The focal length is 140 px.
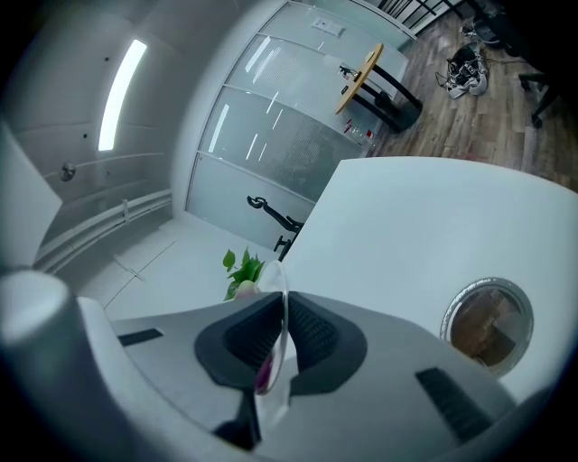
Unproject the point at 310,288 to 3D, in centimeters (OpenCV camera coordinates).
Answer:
(4.7, 13.0, 27.8)

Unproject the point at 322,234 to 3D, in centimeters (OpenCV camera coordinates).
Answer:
(8.8, 1.5, 33.9)

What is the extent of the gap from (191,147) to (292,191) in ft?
5.795

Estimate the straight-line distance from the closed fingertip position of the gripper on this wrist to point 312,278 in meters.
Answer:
0.198

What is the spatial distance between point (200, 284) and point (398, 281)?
6.572 feet

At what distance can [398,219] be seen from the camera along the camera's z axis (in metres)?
0.141

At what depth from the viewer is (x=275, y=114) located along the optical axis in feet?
4.967

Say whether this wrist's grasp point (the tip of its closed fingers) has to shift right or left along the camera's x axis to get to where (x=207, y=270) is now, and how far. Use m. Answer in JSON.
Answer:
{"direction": "left", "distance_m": 1.144}

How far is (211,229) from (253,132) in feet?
5.838

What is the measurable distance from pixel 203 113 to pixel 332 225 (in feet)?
8.066

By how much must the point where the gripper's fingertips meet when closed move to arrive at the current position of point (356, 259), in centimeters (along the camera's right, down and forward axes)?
(10.8, -0.7, 8.2)

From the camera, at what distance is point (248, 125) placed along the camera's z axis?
1593mm

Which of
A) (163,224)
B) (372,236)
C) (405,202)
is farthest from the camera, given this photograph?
(163,224)

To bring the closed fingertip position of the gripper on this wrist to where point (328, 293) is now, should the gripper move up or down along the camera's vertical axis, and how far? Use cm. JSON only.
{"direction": "down", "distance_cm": 5.8}

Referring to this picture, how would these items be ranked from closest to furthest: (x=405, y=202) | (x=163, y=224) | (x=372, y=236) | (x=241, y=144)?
1. (x=405, y=202)
2. (x=372, y=236)
3. (x=241, y=144)
4. (x=163, y=224)

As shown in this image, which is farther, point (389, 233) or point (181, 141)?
point (181, 141)

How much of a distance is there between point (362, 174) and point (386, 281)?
23.0 centimetres

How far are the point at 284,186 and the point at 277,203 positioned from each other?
285 mm

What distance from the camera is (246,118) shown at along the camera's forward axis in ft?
5.068

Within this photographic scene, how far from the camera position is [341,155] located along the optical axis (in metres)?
1.730

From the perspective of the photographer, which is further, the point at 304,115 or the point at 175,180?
the point at 175,180

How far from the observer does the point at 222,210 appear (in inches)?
85.82

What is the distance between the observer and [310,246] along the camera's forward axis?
1.250 ft

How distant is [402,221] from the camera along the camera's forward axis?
13.5cm

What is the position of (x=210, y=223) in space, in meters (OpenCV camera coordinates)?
(-1.413, -0.093, 2.297)

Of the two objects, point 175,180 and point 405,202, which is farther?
point 175,180

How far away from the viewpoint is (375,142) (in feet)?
4.658
